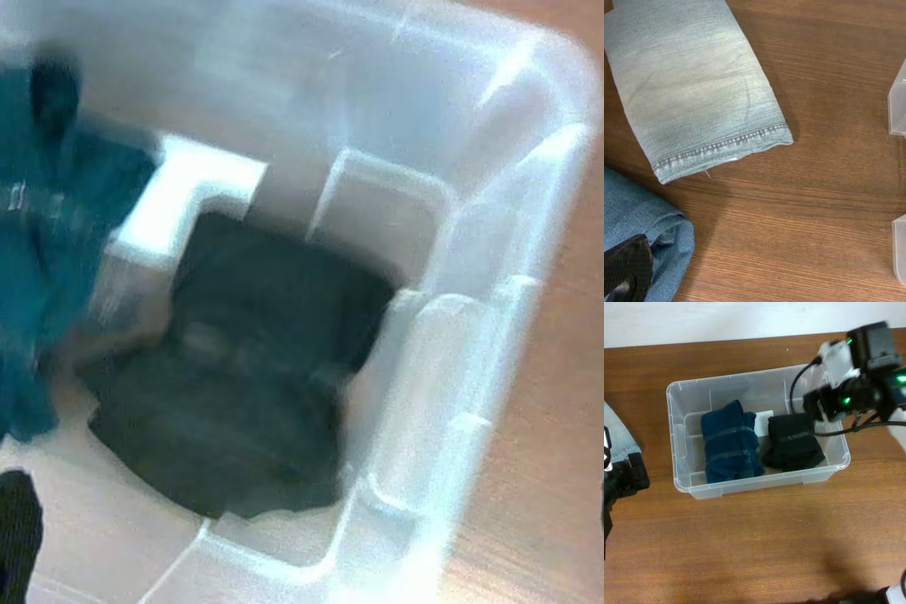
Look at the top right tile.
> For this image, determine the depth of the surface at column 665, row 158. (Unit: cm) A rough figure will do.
28cm
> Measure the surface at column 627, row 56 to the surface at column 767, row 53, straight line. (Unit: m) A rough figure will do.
0.17m
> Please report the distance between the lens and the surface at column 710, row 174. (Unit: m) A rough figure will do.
0.33m
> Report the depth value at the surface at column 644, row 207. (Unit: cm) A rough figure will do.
26cm
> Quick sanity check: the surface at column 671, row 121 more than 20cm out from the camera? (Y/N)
Y
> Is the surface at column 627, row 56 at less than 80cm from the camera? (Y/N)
Y
